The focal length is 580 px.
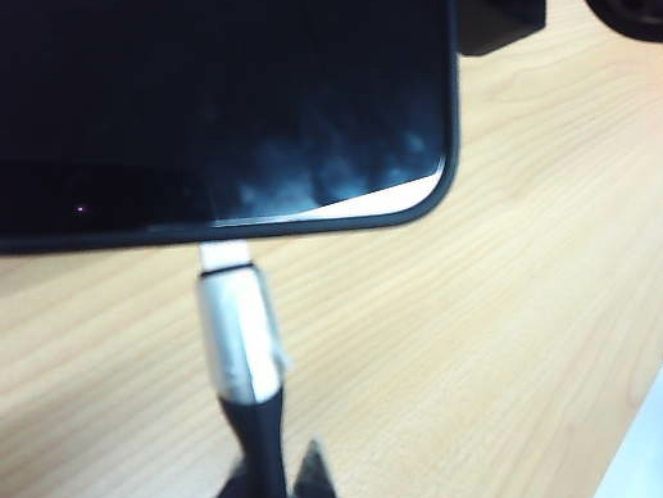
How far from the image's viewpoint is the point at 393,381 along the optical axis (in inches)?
8.43

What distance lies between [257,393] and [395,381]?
147 mm

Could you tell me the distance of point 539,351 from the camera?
0.28 m

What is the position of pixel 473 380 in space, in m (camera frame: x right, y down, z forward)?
(0.059, 0.054, 0.242)

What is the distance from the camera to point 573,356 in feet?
0.97

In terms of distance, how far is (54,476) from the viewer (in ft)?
0.46

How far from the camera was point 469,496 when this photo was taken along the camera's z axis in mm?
219

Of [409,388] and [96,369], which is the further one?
[409,388]

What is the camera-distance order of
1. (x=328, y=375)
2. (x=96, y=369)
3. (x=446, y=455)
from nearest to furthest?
(x=96, y=369)
(x=328, y=375)
(x=446, y=455)

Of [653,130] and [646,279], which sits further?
[653,130]

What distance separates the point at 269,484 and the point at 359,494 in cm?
12.1

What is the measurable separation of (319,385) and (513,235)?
0.15 metres

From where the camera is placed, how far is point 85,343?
15.3 cm

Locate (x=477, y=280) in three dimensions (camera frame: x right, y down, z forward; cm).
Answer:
(6.7, 1.4, 26.8)

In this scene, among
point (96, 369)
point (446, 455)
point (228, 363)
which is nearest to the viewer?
point (228, 363)

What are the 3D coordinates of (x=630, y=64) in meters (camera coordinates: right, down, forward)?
(0.271, -0.167, 0.522)

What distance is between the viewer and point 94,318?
156 mm

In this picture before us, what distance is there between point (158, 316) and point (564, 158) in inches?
11.57

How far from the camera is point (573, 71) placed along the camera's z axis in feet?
1.41

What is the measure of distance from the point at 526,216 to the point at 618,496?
142 mm

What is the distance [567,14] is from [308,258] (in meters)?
0.38

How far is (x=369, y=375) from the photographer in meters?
0.21

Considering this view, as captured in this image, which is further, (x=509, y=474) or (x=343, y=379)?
(x=509, y=474)
